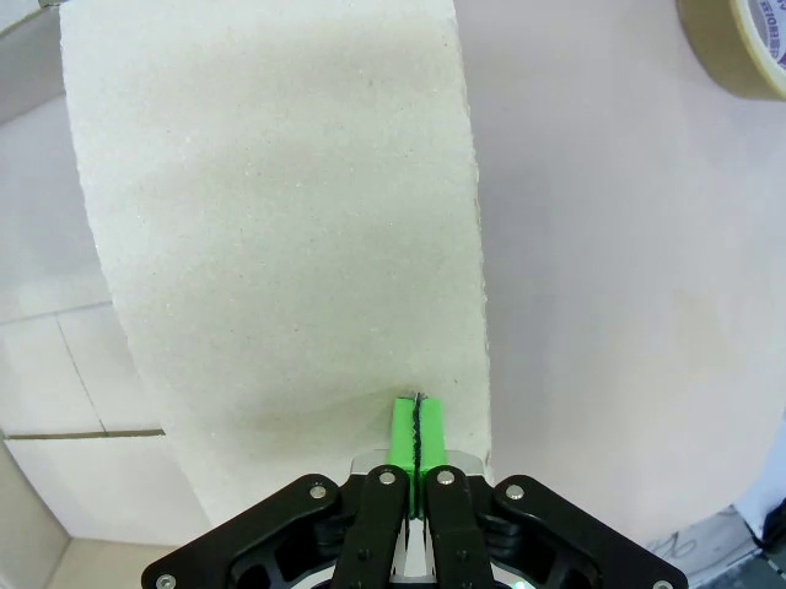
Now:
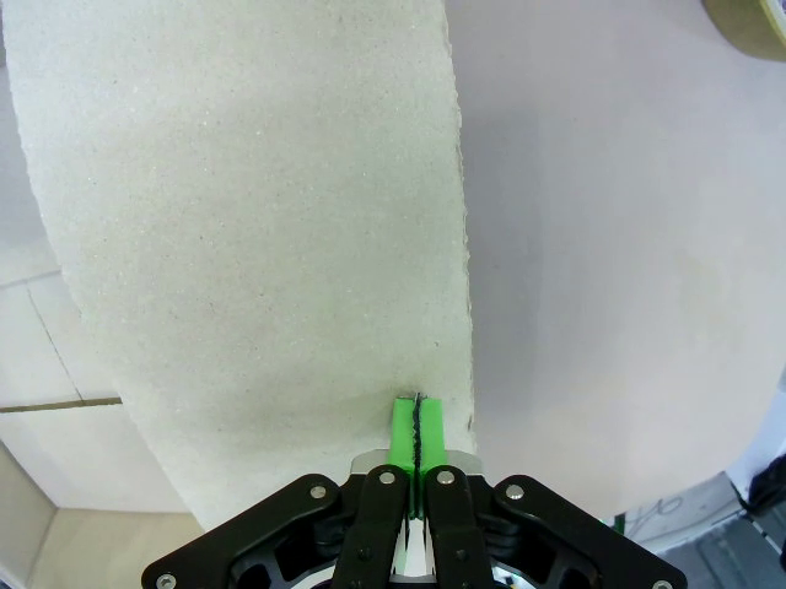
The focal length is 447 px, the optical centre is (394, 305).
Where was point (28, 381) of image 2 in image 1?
[52, 410]
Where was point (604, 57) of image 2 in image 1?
[605, 109]
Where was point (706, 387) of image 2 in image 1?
[713, 421]
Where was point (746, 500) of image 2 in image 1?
[760, 538]
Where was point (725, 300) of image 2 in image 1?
[727, 335]
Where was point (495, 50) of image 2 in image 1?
[504, 107]
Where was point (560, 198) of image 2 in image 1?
[566, 243]
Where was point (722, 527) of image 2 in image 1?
[737, 567]
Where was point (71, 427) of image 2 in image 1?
[92, 458]
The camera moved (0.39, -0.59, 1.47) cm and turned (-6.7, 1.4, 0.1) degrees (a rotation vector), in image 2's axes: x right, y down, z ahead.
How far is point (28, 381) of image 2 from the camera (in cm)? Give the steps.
Same point in image 1: (52, 410)
Lens distortion: too large to triangulate
Depth ≈ 23.4 cm
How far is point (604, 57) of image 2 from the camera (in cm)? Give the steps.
Same point in image 1: (605, 109)
Lens distortion: too large to triangulate
Depth ≈ 18.2 cm
